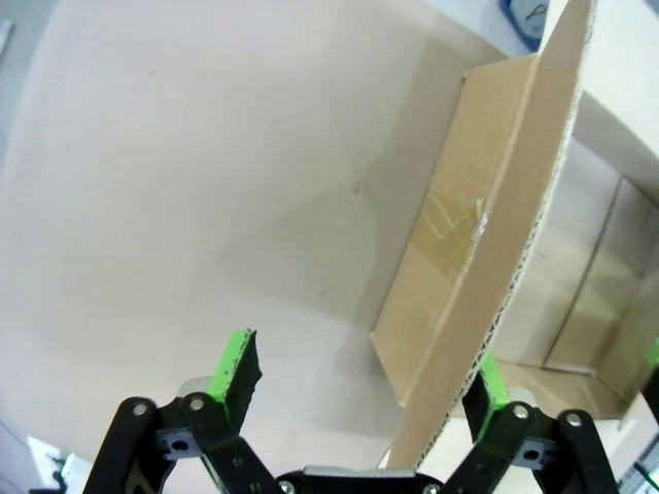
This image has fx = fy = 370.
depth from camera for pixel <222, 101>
about 10.4 inches

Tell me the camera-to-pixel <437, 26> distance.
about 10.3 inches

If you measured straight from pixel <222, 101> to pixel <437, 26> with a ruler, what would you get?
about 7.3 inches

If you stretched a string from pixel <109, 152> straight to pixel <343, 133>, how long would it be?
about 7.5 inches

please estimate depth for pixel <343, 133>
about 11.1 inches

